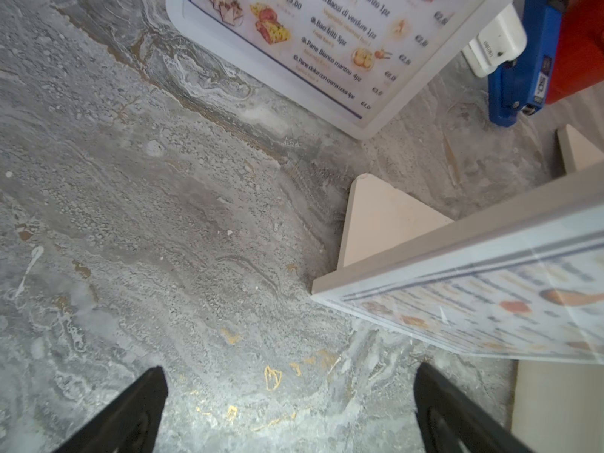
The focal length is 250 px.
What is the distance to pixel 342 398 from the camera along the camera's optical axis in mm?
196

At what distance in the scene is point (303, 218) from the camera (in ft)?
0.64

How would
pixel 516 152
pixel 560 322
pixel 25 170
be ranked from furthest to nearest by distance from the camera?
1. pixel 516 152
2. pixel 25 170
3. pixel 560 322

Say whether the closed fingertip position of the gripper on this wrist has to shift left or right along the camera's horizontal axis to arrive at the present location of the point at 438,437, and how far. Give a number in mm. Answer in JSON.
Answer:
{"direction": "right", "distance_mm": 48}

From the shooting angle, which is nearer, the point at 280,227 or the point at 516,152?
the point at 280,227

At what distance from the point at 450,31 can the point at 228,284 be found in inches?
7.55

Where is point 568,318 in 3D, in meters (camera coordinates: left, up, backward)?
(-0.103, -0.033, -0.104)

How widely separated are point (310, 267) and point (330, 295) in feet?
0.10

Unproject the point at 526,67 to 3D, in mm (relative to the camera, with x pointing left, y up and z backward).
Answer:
(-213, 142, -258)

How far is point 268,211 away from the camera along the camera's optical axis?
0.19 m

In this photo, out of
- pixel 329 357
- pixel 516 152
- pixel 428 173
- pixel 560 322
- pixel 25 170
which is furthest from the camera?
pixel 516 152

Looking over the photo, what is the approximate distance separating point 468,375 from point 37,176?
0.36m

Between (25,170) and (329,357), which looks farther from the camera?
(329,357)

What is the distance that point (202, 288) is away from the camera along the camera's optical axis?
6.51 inches

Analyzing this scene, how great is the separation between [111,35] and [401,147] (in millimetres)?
229

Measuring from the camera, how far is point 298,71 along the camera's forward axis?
0.18 metres

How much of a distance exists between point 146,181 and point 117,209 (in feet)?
0.08

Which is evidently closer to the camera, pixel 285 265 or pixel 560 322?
pixel 560 322

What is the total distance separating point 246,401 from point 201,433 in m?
0.03

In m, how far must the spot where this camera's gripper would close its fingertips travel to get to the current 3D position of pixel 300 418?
0.12

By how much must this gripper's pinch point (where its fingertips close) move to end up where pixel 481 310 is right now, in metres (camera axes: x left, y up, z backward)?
(-0.085, 0.017, -0.023)

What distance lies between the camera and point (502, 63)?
27.6cm

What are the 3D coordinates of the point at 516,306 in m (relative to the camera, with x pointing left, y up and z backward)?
(-0.085, -0.030, -0.105)

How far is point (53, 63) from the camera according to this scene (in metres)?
0.14

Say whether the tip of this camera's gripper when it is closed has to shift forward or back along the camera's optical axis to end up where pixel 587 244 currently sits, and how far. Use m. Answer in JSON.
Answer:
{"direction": "back", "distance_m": 0.028}

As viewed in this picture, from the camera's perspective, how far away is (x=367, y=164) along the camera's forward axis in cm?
22.1

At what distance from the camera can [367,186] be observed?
8.07 inches
